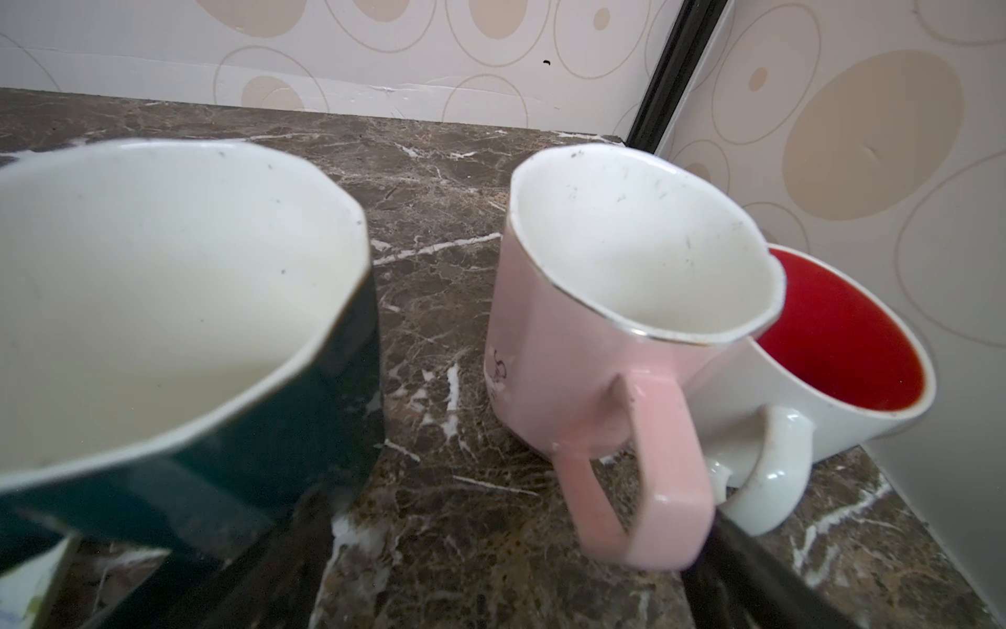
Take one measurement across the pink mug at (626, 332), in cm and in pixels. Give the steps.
Physical size: about 12.1 cm
Opposite edges: (580, 544), (664, 162)
Size in the image = sqrt((664 - 580)^2 + (544 - 162)^2) = 391 px
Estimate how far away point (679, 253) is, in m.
0.134
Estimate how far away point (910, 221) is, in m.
0.235
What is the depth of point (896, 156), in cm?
23.9
